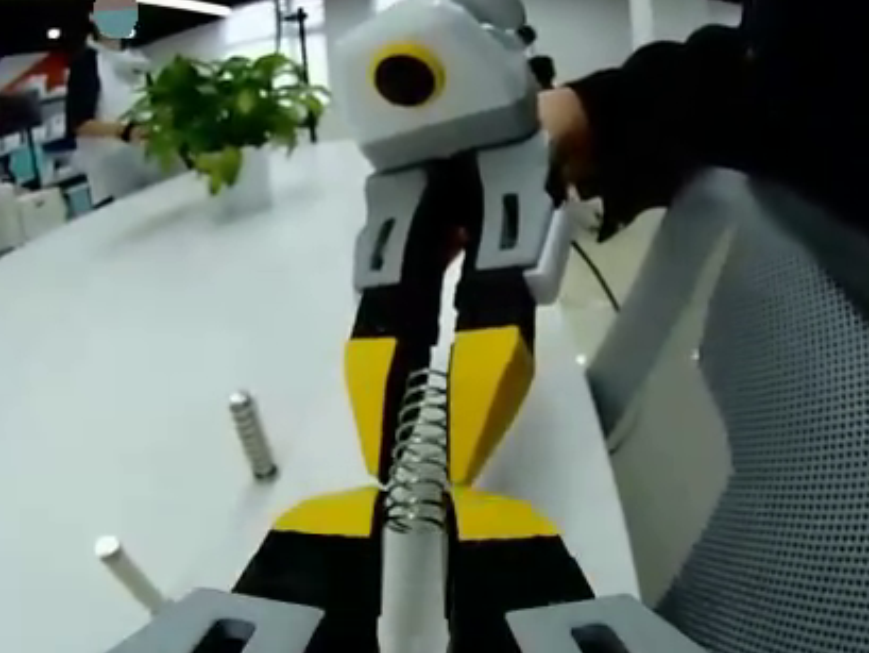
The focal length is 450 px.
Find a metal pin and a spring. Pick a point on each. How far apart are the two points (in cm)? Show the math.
Metal pin: pixel (111, 549), depth ≈ 11.5 cm
Spring: pixel (417, 479), depth ≈ 11.7 cm
Offset across the image ≈ 12.3 cm
Depth offset = 11.7 − 11.5 = 0.2 cm
Straight-line distance = √(offset across the image² + depth offset²) = √(12.3² + 0.2²) = 12.3 cm
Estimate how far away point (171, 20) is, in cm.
452.2
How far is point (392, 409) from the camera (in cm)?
13.9
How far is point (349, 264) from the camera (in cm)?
53.1
